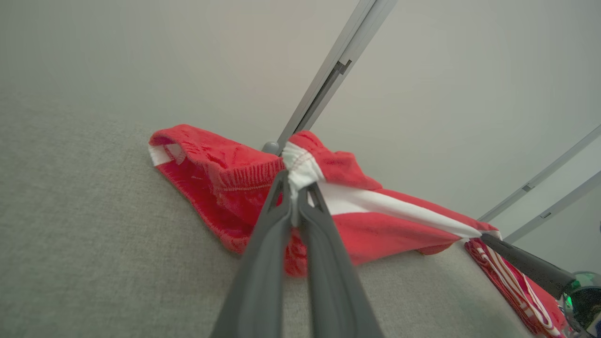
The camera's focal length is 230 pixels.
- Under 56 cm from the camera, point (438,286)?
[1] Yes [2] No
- 1
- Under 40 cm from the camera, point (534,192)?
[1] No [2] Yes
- 1
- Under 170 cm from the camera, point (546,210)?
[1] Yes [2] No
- 1
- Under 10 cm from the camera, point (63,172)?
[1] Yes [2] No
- 2
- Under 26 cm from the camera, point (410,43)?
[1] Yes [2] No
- 2
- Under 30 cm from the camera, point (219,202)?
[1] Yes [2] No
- 1
